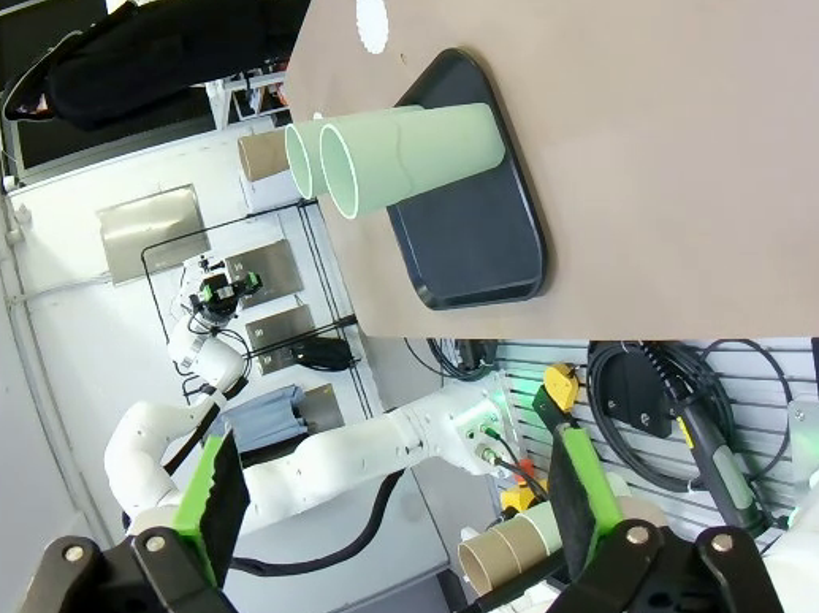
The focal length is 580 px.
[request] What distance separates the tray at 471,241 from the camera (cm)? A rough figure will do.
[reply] 65
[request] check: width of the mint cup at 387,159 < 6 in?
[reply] Yes
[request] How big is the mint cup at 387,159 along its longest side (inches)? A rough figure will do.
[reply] 7
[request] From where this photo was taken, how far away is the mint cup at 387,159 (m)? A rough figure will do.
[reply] 0.47
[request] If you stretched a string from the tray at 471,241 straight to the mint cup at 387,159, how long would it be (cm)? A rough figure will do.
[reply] 21
